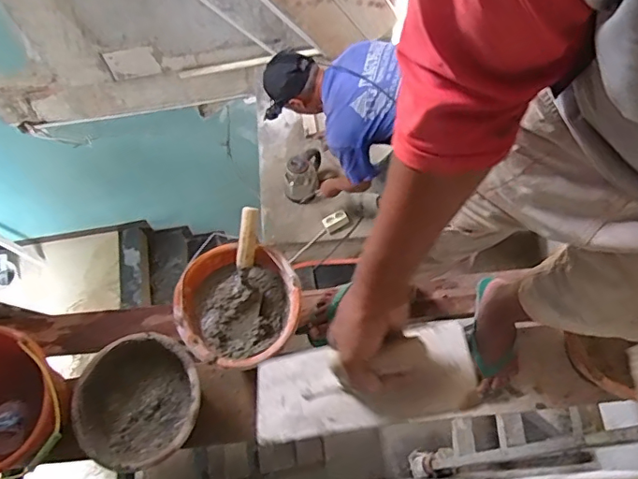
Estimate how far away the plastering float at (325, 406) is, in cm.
61.2
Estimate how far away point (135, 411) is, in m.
0.97
